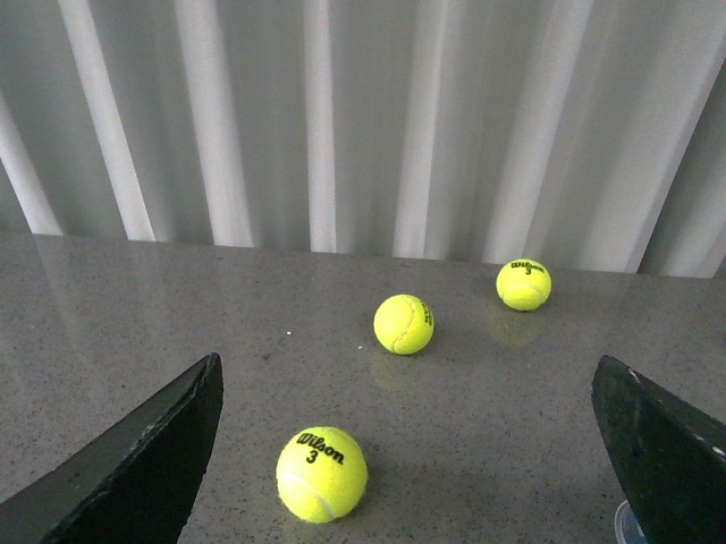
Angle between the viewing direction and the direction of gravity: 60 degrees
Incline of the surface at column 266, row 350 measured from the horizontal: 0 degrees
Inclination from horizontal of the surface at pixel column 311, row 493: 56 degrees
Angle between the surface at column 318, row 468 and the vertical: 61 degrees
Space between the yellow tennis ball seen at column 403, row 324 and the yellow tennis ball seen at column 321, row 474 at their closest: 0.15 m
